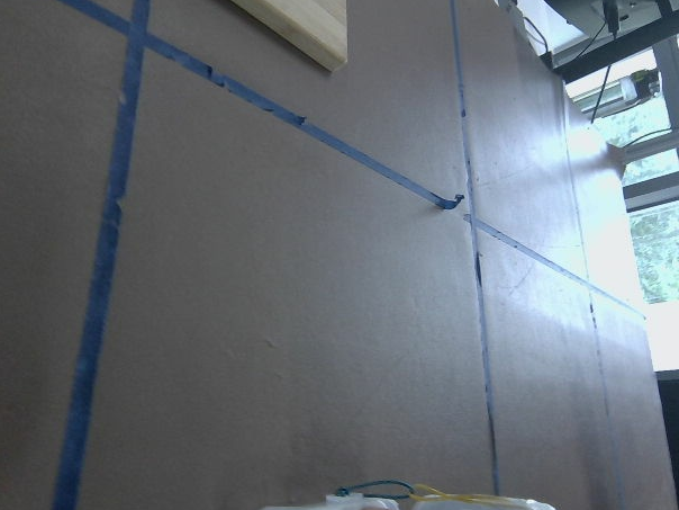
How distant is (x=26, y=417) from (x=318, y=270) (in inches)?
7.98

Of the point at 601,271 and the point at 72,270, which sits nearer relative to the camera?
the point at 72,270

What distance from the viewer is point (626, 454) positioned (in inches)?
32.73

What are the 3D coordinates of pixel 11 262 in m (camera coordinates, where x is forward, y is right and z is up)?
(0.222, -0.140, -0.003)

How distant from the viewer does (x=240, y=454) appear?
0.287 m

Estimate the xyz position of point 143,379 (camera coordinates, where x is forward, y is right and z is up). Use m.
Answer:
(0.255, -0.096, -0.061)

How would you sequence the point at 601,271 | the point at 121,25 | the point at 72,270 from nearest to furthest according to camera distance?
the point at 72,270 → the point at 121,25 → the point at 601,271

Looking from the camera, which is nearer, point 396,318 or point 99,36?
point 99,36

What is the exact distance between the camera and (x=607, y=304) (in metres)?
0.936

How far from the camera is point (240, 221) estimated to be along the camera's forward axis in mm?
325

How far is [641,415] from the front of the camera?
37.56 inches

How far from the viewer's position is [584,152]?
1043 mm

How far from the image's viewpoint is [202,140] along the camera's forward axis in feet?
1.040

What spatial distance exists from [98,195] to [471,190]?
0.436 metres

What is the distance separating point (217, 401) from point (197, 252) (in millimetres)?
83

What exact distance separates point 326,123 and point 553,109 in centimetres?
67.6

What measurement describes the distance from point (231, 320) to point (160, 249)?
2.27 inches

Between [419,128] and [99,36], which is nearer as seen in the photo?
[99,36]

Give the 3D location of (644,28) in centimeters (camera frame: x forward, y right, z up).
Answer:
(99.8, 58.1, 43.0)

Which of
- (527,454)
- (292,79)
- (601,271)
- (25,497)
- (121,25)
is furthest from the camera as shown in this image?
(601,271)

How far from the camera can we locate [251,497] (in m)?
0.285

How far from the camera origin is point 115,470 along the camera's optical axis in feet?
0.770

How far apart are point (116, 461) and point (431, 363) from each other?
0.285 metres
